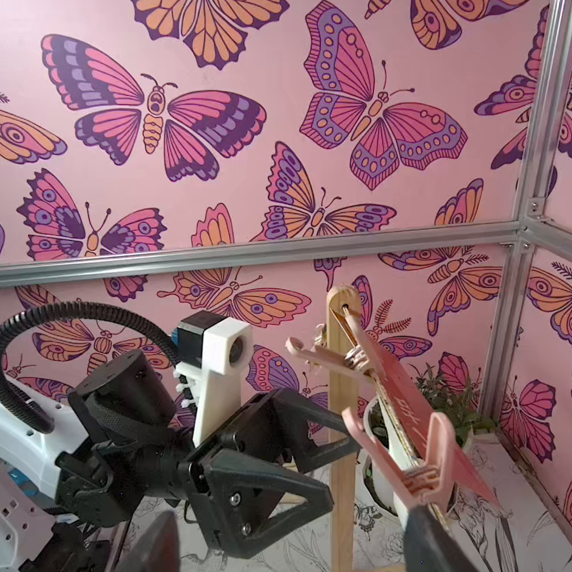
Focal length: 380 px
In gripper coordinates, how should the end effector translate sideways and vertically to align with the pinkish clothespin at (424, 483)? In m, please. right: 0.056 meters and down: 0.048 meters
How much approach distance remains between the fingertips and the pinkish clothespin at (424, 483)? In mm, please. 55 millimeters
